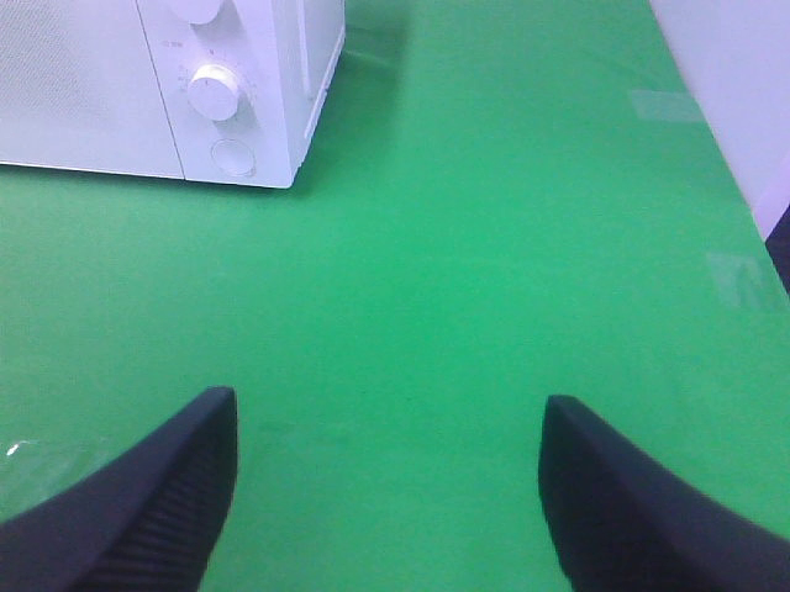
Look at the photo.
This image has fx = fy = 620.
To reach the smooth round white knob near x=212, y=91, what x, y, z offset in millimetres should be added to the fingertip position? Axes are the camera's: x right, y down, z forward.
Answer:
(-129, -160, 320)
